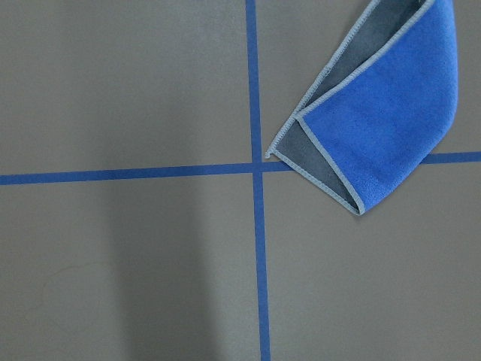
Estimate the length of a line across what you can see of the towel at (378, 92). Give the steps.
Real size ≈ 13.1 cm
Edge pixels: (331, 59), (442, 137)
Size in pixels = sqrt((442 - 331)^2 + (137 - 59)^2) = 136 px
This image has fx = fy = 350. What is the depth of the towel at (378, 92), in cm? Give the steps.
Distance = focal length * real size / size in pixels = 350 * 13.1 / 136 = 33.7 cm
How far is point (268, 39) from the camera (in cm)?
35.2
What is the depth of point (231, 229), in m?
0.357
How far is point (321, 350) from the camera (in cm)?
35.9
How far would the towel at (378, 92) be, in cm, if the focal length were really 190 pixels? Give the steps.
Distance = focal length * real size / size in pixels = 190 * 13.1 / 136 = 18.3 cm
